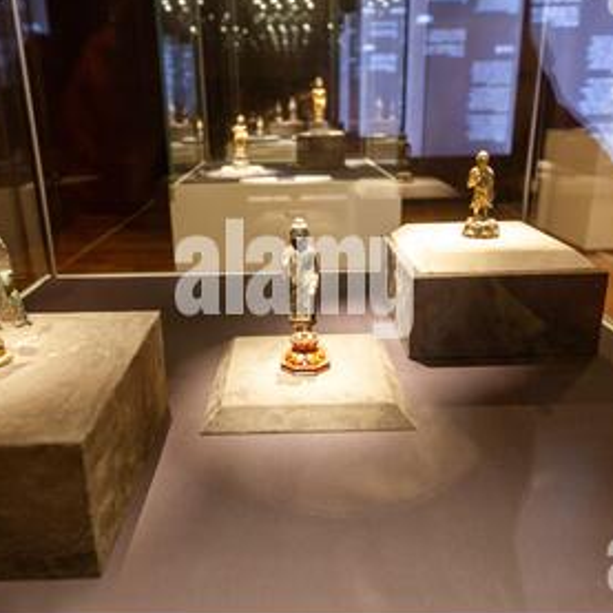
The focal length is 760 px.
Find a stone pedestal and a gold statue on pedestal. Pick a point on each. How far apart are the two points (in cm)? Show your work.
Stone pedestal: pixel (492, 295), depth ≈ 82.6 cm
Gold statue on pedestal: pixel (304, 304), depth ≈ 76.5 cm
Difference in the image plane ≈ 20.6 cm
Depth difference = 82.6 - 76.5 = 6.1 cm
Total distance = √(difference in the image plane² + depth difference²) = √(20.6² + 6.1²) = 21.5 cm
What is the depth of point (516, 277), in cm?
82.0
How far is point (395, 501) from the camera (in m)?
0.61
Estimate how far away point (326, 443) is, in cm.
68.4
